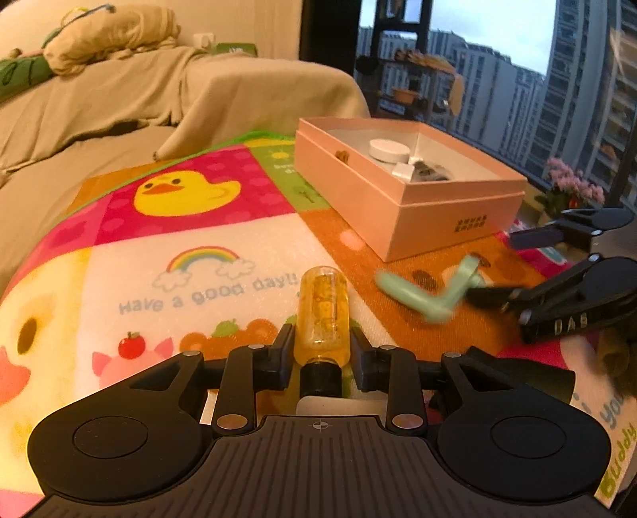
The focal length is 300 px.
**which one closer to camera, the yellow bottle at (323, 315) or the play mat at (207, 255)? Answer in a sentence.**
It looks like the yellow bottle is nearer.

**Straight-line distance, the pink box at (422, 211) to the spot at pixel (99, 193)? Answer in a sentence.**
I'd say 14.5 inches.

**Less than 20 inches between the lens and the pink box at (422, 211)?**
Yes

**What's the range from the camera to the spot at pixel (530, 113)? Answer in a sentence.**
The depth is 66.5 inches.

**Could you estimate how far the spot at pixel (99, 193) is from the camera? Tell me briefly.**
11.6 inches, roughly.

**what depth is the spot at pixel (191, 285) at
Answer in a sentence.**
The depth is 7.4 inches.

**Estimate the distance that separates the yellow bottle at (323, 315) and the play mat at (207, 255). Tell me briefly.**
Best guess: 4.6 inches.

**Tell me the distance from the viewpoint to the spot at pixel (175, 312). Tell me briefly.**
6.7 inches from the camera.

